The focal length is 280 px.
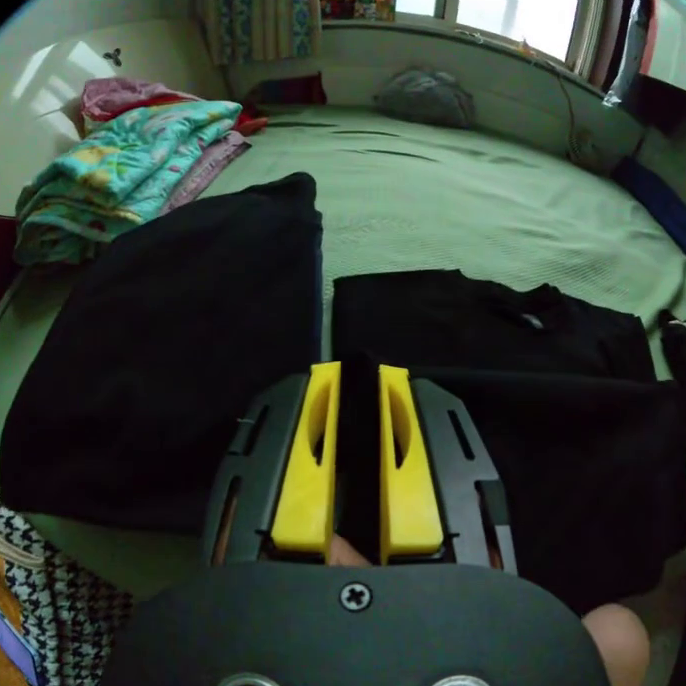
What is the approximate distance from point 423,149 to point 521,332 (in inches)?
41.94

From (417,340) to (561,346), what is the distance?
0.976 ft

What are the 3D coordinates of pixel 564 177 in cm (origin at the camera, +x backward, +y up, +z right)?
(-115.0, 100.0, 121.3)

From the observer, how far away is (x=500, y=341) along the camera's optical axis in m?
0.46

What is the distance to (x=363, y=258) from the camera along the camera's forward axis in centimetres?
57.2

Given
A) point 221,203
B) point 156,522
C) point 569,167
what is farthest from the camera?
point 569,167

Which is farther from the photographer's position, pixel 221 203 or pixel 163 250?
pixel 221 203

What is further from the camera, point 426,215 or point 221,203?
point 426,215

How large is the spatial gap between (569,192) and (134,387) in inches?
68.39

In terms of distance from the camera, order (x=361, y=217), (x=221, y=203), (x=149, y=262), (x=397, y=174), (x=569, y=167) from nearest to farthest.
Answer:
(x=149, y=262), (x=221, y=203), (x=361, y=217), (x=397, y=174), (x=569, y=167)

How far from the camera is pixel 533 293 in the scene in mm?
509

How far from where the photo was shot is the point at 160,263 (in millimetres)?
380

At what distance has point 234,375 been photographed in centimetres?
32.7

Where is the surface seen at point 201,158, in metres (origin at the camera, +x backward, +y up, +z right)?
(-0.849, 0.685, -0.517)

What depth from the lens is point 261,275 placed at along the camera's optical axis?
402 mm

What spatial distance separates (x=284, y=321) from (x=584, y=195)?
1.66m

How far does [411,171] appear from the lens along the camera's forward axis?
90.0cm

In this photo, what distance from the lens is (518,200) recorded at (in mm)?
829

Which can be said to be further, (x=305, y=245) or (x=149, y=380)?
(x=305, y=245)

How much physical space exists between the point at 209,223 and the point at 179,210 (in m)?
0.11

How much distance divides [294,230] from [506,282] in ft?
1.48

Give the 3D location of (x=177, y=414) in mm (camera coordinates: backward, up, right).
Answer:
(-291, -77, -195)

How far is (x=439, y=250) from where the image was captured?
601 millimetres
